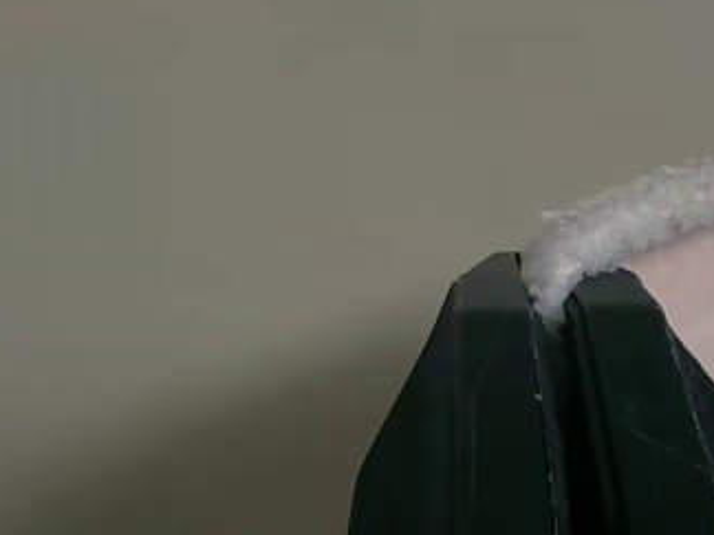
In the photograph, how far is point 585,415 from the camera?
0.224ft

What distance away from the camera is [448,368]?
0.073 m

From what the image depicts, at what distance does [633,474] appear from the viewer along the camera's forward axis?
0.062m

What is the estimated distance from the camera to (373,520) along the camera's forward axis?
0.210ft

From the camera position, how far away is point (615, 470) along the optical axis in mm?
63

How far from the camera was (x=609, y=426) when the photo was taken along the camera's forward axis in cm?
6.6

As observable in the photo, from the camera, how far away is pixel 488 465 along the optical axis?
6.4 centimetres

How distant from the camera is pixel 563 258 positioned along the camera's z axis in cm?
8.7

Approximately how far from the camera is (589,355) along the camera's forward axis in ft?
0.238
